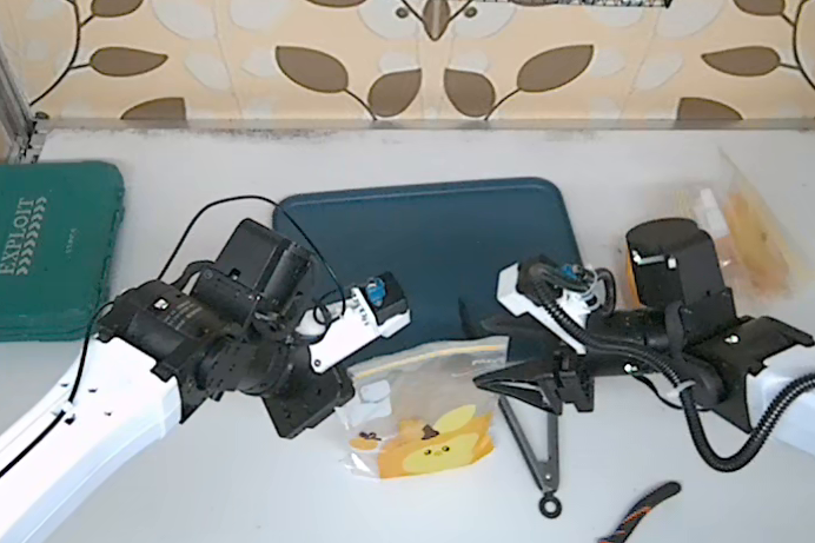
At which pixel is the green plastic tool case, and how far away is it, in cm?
(30, 264), 102.2 cm
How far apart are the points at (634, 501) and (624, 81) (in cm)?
58.7
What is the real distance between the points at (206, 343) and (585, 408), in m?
0.361
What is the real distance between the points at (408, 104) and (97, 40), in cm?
43.3
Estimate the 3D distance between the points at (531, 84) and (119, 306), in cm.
78.3
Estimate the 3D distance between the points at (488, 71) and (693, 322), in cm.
60.0
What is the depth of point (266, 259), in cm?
60.4
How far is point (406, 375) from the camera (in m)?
0.810
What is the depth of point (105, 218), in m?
1.085
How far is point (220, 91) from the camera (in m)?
1.229
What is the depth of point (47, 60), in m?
1.194
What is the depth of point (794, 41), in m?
1.157
